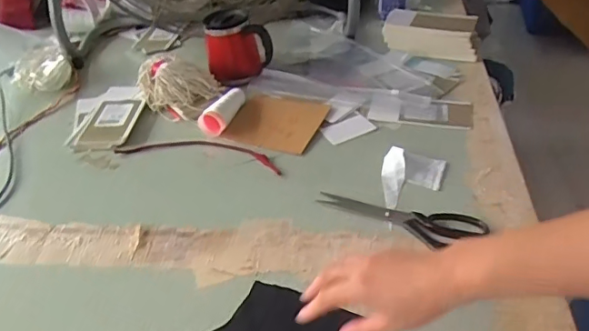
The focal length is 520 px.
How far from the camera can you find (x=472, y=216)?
65.3cm

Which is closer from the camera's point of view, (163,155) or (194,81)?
(163,155)

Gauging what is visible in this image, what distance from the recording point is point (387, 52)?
948mm

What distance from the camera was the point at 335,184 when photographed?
0.712 metres

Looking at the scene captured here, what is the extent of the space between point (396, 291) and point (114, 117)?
58.7cm

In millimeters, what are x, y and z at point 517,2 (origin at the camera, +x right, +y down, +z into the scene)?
(961, -702, 2237)

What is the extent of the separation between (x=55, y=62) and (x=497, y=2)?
1.879m

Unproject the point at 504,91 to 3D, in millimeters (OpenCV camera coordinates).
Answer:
(570, -202, 1414)

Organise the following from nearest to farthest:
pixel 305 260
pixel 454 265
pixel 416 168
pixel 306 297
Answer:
pixel 454 265, pixel 306 297, pixel 305 260, pixel 416 168

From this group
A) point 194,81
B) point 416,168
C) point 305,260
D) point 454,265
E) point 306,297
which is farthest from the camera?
point 194,81

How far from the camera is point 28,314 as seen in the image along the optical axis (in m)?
0.586

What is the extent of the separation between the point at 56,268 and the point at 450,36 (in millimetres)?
723

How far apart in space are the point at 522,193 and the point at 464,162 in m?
0.092

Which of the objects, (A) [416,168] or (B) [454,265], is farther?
(A) [416,168]

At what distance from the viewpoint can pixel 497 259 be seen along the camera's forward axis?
390mm

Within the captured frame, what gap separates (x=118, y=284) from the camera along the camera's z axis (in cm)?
61.0

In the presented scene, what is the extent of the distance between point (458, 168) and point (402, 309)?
36.9cm

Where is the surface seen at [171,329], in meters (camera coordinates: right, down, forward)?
(-0.132, 0.175, 0.555)

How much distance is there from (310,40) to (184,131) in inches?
13.68

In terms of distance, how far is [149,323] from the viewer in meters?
0.565

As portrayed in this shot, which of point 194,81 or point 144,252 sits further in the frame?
point 194,81

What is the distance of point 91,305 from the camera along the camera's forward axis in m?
0.589

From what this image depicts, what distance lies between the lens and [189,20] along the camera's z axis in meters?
0.986
